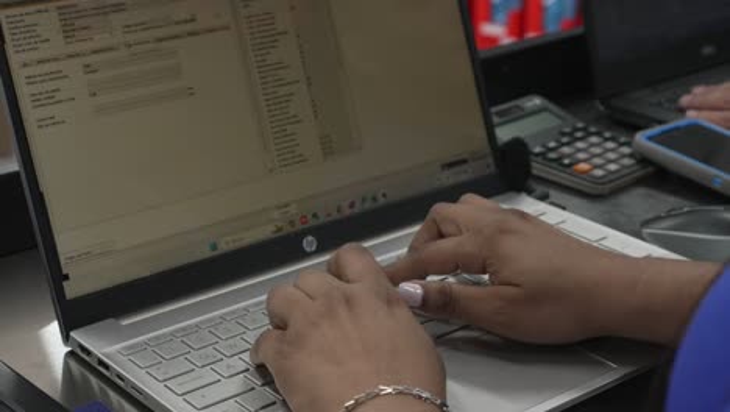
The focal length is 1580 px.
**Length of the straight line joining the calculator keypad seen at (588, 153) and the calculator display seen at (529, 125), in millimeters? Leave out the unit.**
90

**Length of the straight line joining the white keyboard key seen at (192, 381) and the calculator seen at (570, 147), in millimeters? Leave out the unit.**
547

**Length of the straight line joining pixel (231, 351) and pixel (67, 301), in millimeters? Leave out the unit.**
139

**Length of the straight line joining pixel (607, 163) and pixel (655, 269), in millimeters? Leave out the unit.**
353

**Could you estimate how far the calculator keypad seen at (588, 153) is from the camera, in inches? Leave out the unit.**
61.1

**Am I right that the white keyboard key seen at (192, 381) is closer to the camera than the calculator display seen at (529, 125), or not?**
yes

